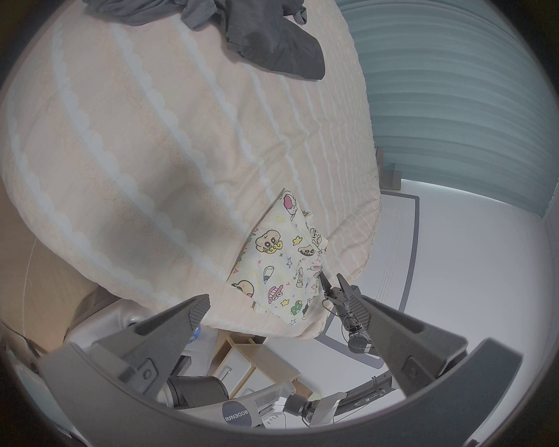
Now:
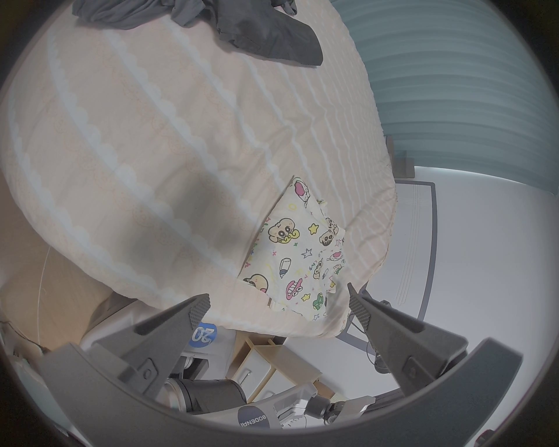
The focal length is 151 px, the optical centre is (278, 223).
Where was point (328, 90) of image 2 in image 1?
[326, 104]
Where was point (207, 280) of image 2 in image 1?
[199, 285]
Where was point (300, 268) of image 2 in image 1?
[282, 276]
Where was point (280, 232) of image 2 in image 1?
[266, 243]
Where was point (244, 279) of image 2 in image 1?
[232, 284]
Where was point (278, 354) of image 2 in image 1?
[258, 353]
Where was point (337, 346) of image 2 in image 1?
[315, 346]
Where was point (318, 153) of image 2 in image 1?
[309, 167]
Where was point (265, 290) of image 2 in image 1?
[251, 295]
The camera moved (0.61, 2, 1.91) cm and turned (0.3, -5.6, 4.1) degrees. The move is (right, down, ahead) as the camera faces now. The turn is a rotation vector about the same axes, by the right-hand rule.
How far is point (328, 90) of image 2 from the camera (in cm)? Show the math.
Match in image 1: (326, 104)
Lens distortion: too large to triangulate
Depth by eye ≈ 32.3 cm
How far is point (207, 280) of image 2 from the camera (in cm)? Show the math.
Match in image 1: (199, 285)
Lens distortion: too large to triangulate
Depth by eye ≈ 18.0 cm
